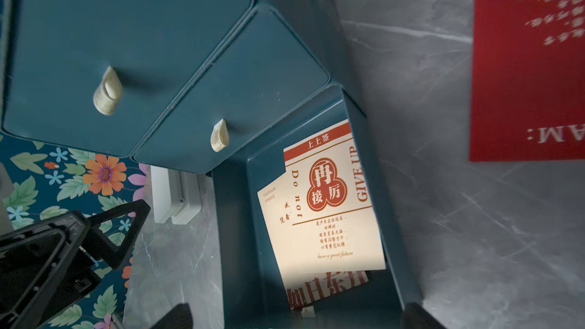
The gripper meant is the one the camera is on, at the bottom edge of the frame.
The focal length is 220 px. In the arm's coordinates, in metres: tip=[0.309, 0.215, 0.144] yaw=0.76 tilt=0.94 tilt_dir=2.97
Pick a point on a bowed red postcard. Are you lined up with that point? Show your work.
Bowed red postcard: at (534, 81)
Spot straight below the gripper: (384, 283)
Gap right in the picture ≈ 0.113 m
Gap up in the picture ≈ 0.134 m
Picture right, in the arm's axes = (cos(yaw), sin(yaw)) = (cos(0.76), sin(0.76)) = (0.725, 0.689)
Picture up, in the arm's axes = (-sin(yaw), cos(yaw)) = (-0.689, 0.725)
Move = gap right × picture right + gap up × picture up = 0.113 × (0.725, 0.689) + 0.134 × (-0.689, 0.725) = (-0.010, 0.175) m
Target = tip + move = (0.309, 0.215) + (-0.010, 0.175) = (0.299, 0.390) m
Distance to move = √((-0.010)² + 0.175²) = 0.175 m
Lined up (within 0.02 m)? 0.175 ≥ 0.02, so no
